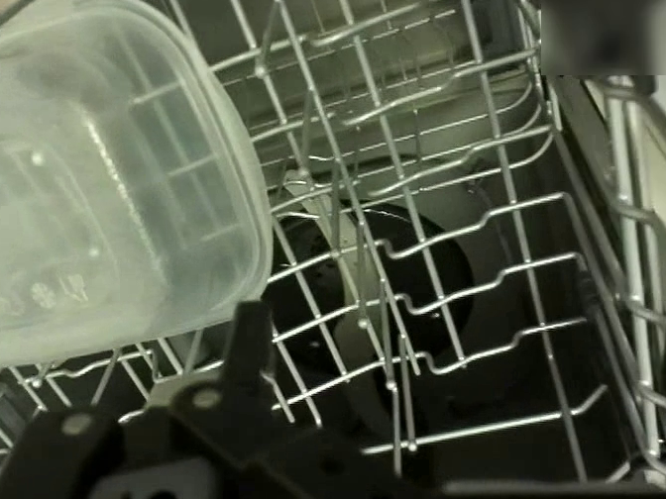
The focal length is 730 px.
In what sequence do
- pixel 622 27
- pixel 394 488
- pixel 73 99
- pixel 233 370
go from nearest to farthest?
pixel 394 488 < pixel 233 370 < pixel 622 27 < pixel 73 99

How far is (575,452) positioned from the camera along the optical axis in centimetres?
38.2

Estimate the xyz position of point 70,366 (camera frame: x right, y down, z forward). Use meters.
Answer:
(-0.171, 0.077, 0.475)

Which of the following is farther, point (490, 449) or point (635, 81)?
point (490, 449)

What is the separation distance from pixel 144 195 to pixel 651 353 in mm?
223

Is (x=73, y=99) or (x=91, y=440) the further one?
(x=73, y=99)

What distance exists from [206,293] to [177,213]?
38 millimetres

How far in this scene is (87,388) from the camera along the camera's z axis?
1.590 ft

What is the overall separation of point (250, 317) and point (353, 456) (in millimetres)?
59

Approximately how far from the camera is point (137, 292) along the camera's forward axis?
0.298 meters

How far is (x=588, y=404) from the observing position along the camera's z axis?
1.245ft

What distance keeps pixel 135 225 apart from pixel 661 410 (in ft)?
0.811

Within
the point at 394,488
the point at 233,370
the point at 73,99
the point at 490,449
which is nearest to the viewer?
the point at 394,488

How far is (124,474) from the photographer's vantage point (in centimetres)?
10.8

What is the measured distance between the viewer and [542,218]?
44.2cm

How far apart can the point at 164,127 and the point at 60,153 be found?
0.043 metres

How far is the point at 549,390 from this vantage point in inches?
16.61

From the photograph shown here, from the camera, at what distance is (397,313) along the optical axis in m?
0.429

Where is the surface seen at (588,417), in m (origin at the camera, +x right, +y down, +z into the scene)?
(0.140, 0.092, 0.396)

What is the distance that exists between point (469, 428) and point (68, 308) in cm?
24.2

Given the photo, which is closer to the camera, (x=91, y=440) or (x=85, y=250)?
(x=91, y=440)

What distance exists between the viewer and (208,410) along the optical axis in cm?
11.2

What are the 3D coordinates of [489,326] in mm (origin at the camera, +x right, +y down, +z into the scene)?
(97, 48, 451)
